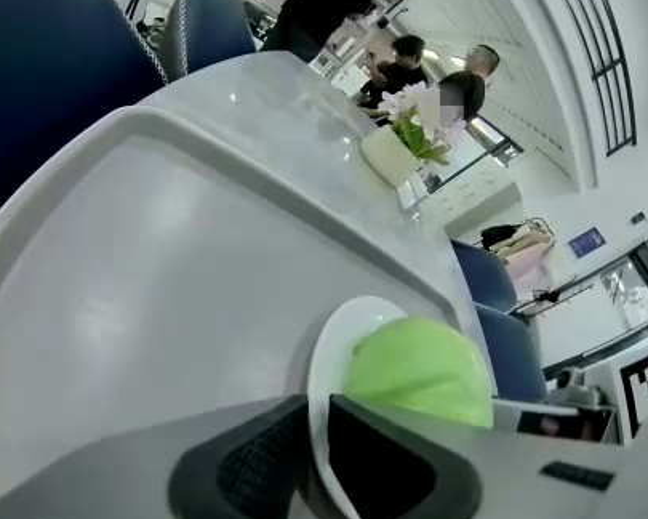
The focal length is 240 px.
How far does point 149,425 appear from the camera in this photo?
7.1 centimetres

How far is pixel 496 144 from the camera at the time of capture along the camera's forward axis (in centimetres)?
423.4

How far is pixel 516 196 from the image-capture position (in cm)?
324.1

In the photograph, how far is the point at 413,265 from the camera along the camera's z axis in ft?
1.180

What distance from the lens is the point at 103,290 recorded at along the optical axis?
7.7 centimetres

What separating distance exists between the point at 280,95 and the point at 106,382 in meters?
0.447

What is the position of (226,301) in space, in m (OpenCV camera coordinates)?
(-0.050, 0.021, 0.116)

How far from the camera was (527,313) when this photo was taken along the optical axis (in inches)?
98.20

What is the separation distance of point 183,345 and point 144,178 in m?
0.095

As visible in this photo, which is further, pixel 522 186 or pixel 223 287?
pixel 522 186

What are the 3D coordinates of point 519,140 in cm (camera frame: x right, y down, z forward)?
(366.6, -231.7, 369.0)

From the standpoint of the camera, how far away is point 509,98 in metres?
3.433

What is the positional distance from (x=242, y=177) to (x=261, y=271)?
0.072 m

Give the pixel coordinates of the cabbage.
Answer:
[423,369]

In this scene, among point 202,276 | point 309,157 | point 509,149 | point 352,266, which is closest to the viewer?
point 202,276

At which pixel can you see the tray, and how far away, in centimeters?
[111, 274], 8.2 centimeters

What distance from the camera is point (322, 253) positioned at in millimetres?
192

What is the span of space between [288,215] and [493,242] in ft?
11.832

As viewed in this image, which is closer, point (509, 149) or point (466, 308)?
point (466, 308)

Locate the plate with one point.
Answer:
(332, 354)
